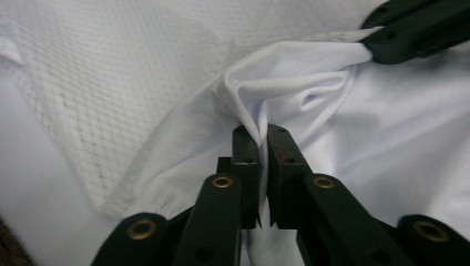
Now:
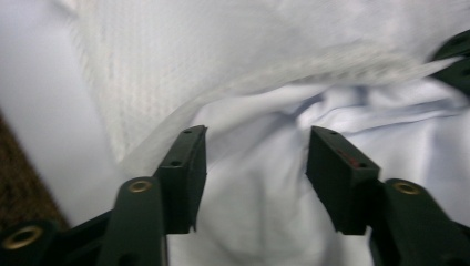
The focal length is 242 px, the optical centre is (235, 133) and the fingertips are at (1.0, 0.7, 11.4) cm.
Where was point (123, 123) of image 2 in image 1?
[95, 164]
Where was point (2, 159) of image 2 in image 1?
out of view
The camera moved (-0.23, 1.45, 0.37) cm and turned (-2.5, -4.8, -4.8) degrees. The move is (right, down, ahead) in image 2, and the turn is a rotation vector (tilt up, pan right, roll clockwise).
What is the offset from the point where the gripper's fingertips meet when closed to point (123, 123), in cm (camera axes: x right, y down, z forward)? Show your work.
Same point in image 1: (95, 164)
Lens distortion: small
Without the rotation = (95, 164) rotated by (2.5, 4.8, 4.8) degrees = (120, 142)
Shift in y = 142 - 123 = 19 px
Pixels from centre = 142 - 133 = 9 px
Depth = (focal length * move down - pixels from centre * move ahead) / shift = (242 * 1.45 - 9 * 0.37) / 19 = (350.9 - 3.33) / 19 = 347.57 / 19 = 18.3 cm
Right of the camera = (x - centre x) * depth / focal length = (123 - 235) * 18.3 / 242 = -8.5 cm
Down from the camera = (y - centre y) * depth / focal length = (123 - 133) * 18.3 / 242 = -0.8 cm
From the fingertips = (right, down, depth) - fingertips = (-8.5, -0.8, 18.3) - (1.0, 0.7, 11.4) = (-9.5, -1.5, 6.9) cm
Between the fingers? no
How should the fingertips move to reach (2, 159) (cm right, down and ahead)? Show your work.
Same point in image 1: out of view, so can't triangulate
Estimated depth ~ 16.5 cm
Right of the camera = (x - centre x) * depth / focal length = (2 - 235) * 16.5 / 242 = -15.9 cm
Down from the camera = (y - centre y) * depth / focal length = (159 - 133) * 16.5 / 242 = 1.8 cm
From the fingertips = (right, down, depth) - fingertips = (-15.9, 1.8, 16.5) - (1.0, 0.7, 11.4) = (-16.9, 1.1, 5.1) cm
Between the fingers? no
